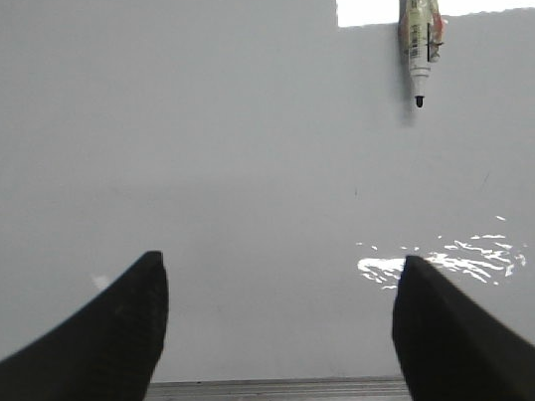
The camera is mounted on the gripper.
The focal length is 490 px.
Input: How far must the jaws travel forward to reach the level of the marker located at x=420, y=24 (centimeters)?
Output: About 25cm, forward only.
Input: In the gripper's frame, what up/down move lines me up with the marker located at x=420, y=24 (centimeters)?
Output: The TCP, moving up or down in the tool frame to center on the marker located at x=420, y=24, needs to go 3cm up.
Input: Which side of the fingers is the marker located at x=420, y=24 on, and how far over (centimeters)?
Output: 10cm right to line up with the marker located at x=420, y=24.
